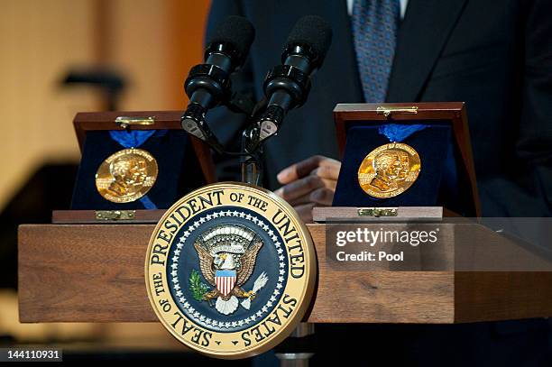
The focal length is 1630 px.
- how long the brass clasp @ 396,110 in real life
- 0.05 metres
- Please work out how wide the microphone windscreen @ 235,33 is.
- 0.05 metres
- For the black microphone @ 215,75, is its width over 0.08 metres? True or false?
- False
- check: width of the presidential seal @ 230,270 < 0.3 metres? True or false?
- True
- how wide would u say the gold medal with portrait @ 389,170 is
- 0.08 metres
